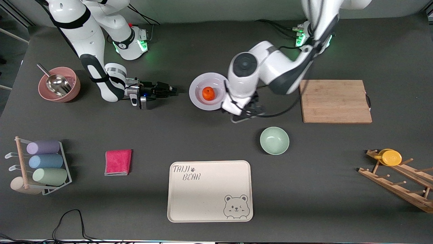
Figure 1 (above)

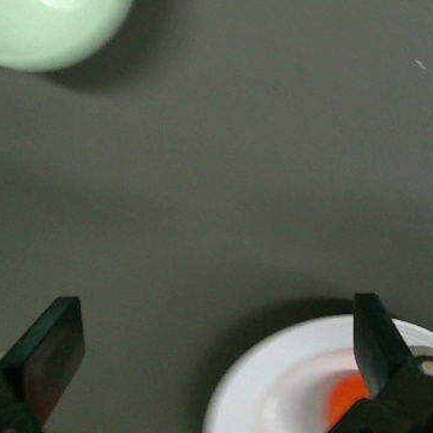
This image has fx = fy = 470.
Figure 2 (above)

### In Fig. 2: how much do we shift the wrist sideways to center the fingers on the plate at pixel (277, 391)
Right 32 millimetres.

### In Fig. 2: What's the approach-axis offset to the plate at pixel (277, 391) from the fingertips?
183 millimetres.

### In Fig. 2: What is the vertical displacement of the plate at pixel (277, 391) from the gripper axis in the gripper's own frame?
Down 142 millimetres.

